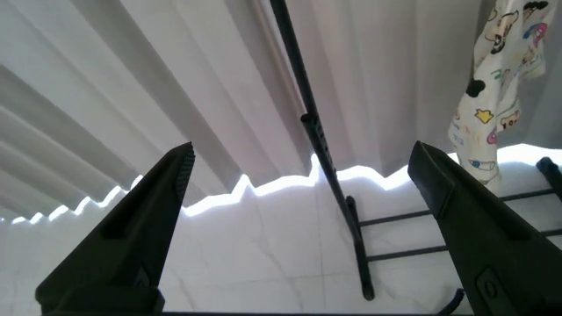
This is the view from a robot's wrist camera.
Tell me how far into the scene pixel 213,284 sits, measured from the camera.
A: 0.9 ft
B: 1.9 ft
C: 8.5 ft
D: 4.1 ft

D

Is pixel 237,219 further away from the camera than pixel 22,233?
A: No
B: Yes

A

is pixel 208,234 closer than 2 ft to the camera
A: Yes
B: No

B

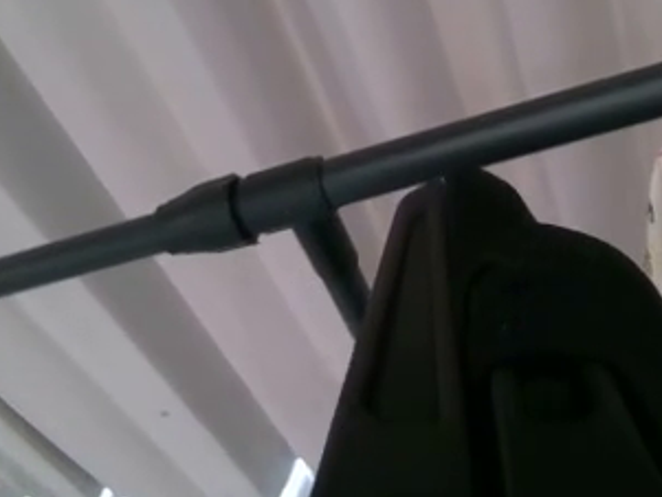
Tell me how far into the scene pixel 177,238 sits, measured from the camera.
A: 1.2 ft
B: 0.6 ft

A

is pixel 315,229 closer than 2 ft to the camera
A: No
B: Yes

B

